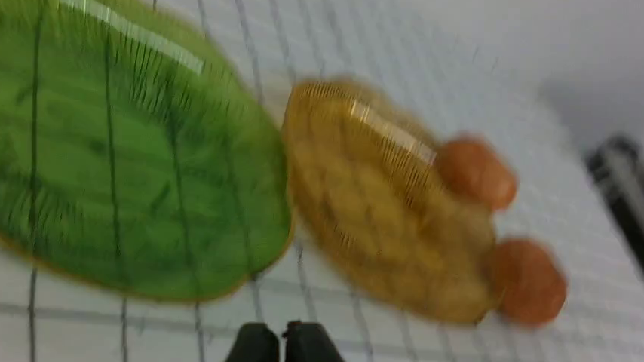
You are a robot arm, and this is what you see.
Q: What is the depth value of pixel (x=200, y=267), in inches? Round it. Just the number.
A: 17
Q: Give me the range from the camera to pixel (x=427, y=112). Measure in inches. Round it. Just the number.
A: 32
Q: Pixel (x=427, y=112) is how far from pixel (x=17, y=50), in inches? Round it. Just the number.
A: 21
